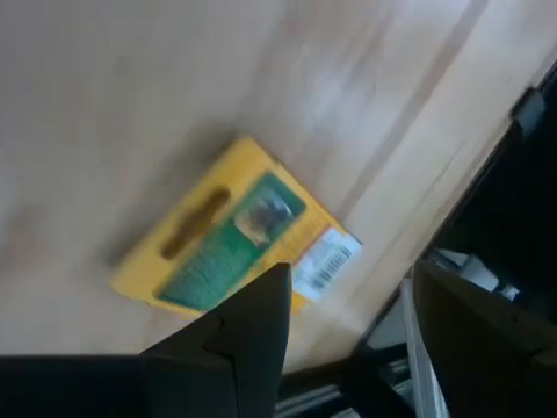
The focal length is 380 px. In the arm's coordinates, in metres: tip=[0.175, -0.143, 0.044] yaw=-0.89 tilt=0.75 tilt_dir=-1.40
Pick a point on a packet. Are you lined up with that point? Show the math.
Packet: at (233, 243)
Spot straight below the gripper: (256, 191)
Error right in the picture ≈ -0.013 m
Error up in the picture ≈ -0.019 m
Picture right, in the arm's axes = (cos(yaw), sin(yaw)) = (cos(-0.89), sin(-0.89)) = (0.629, -0.777)
Picture up, in the arm's axes = (-sin(yaw), cos(yaw)) = (0.777, 0.629)
Move = error right × picture right + error up × picture up = -0.013 × (0.629, -0.777) + (-0.019) × (0.777, 0.629) = (-0.023, -0.002) m
New position = tip + move = (0.175, -0.143) + (-0.023, -0.002) = (0.152, -0.145) m
Distance to move = √((-0.023)² + (-0.002)²) = 0.023 m
Lined up (within 0.02 m)? 0.023 ≥ 0.02, so no
